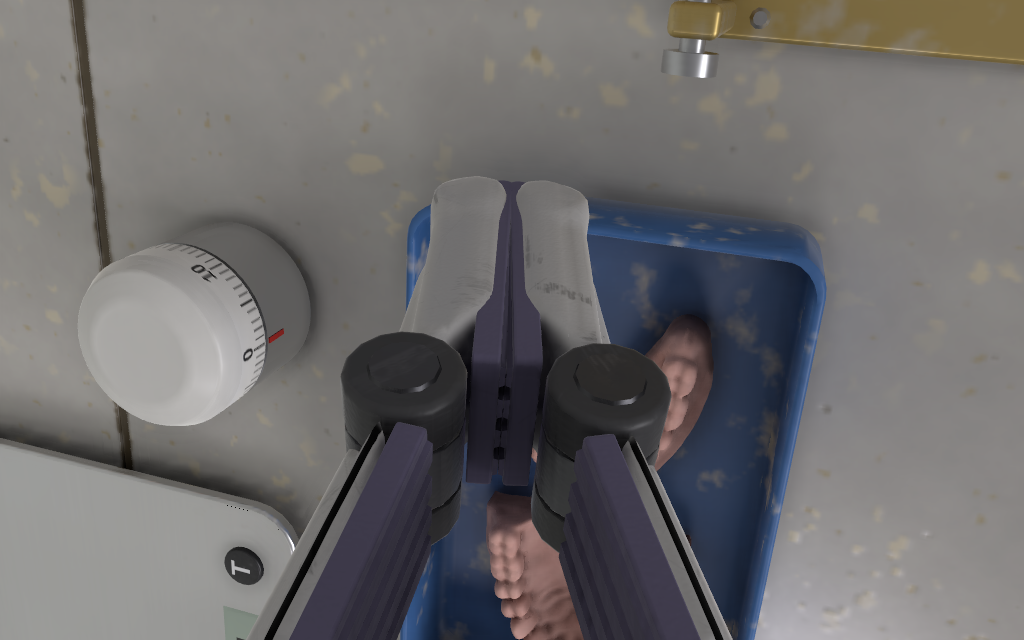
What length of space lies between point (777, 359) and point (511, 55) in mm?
132

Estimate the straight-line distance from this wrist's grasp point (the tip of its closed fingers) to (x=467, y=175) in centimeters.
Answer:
16.8

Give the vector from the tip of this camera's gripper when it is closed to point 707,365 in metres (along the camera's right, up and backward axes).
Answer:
(0.064, -0.019, -0.142)

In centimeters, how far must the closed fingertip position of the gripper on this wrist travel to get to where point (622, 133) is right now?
15.6

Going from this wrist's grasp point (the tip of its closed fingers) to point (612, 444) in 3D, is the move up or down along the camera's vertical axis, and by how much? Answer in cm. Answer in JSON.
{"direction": "down", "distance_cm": 1.9}

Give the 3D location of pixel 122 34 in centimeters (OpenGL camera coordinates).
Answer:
(-14.3, 10.5, -31.7)

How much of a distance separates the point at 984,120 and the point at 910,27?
0.04m

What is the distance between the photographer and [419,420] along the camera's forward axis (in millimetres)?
97

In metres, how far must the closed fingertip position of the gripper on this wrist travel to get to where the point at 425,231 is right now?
0.14

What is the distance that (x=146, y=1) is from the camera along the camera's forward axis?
1.017 ft

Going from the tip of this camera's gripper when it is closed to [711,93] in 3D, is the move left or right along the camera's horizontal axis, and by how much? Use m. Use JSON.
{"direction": "right", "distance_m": 0.063}

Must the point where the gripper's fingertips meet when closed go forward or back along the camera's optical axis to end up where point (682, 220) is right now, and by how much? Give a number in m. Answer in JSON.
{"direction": "forward", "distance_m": 0.125}

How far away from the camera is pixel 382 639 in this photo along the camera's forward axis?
0.09 metres

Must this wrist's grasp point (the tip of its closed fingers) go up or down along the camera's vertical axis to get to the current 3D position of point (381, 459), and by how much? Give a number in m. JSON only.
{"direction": "down", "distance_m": 0.020}

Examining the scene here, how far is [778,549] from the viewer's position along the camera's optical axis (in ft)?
1.03

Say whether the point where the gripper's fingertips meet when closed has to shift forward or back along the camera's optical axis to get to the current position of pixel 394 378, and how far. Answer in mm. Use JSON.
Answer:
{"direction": "back", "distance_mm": 37}

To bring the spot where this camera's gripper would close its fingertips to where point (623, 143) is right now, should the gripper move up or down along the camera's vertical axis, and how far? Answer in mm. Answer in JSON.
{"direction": "up", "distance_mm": 52}

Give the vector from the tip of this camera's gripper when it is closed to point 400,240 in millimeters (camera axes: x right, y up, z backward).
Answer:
(-40, 24, -177)

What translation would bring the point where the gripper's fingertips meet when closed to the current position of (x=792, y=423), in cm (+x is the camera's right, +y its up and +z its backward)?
(8.3, -3.5, -11.6)

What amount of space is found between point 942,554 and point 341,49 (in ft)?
0.88
